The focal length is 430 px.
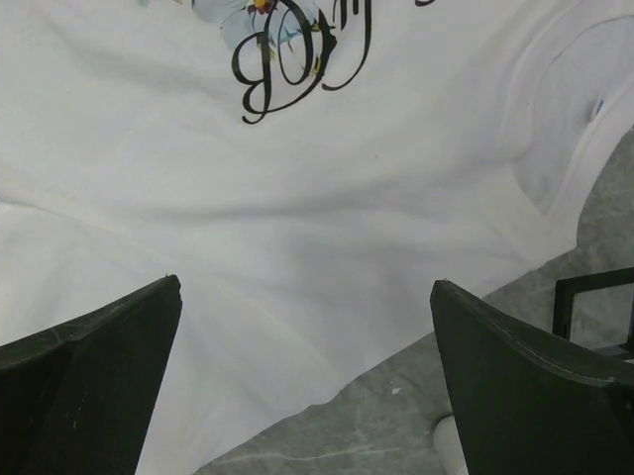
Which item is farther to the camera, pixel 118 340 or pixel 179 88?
pixel 179 88

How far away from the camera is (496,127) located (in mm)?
253

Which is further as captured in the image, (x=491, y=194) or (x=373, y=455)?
(x=373, y=455)

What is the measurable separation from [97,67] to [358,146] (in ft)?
0.458

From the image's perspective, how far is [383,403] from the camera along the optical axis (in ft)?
0.991

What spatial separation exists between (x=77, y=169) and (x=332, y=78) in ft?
0.466

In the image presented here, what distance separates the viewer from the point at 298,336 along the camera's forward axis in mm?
273

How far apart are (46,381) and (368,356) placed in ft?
0.763

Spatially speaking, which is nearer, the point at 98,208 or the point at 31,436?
the point at 31,436

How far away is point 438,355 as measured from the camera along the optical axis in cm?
29.6

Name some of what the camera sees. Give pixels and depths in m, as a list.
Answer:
- black script [298, 59]: 0.220 m

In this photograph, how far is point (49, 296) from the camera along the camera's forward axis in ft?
0.776

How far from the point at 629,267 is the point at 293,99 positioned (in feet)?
0.849

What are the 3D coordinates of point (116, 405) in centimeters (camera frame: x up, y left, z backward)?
(-4.1, 4.9, -10.4)

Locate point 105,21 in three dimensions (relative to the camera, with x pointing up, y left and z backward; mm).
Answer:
(104, 102, -205)

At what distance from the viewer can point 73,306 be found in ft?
0.788

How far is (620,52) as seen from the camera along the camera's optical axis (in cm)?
24.9

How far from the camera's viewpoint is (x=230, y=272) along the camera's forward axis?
9.70 inches
